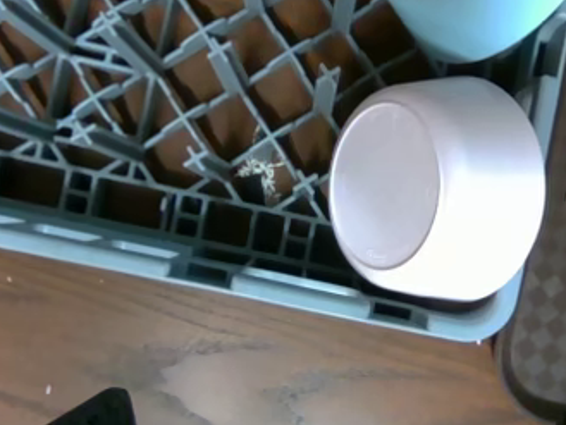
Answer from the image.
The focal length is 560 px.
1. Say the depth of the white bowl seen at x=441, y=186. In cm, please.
23.0 cm
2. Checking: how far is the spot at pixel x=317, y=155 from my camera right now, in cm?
35.5 cm
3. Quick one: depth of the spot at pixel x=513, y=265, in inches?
9.7 in
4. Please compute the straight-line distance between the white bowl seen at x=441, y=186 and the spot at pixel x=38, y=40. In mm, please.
255 mm
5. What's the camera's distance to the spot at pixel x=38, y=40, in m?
0.346 m
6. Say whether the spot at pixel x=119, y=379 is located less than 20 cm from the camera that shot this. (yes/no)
No
